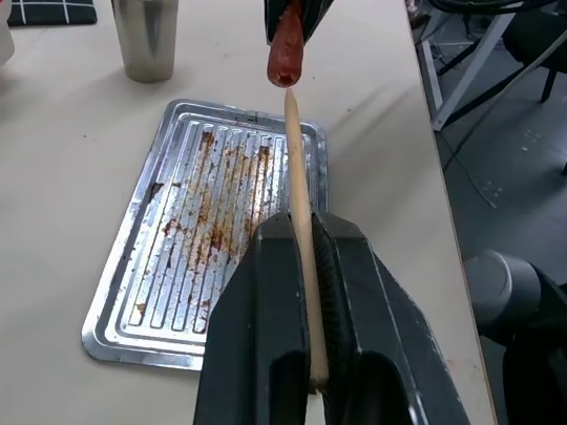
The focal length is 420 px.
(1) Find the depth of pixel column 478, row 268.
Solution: 18 inches.
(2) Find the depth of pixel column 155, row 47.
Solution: 14 inches.
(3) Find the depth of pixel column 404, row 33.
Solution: 21 inches.
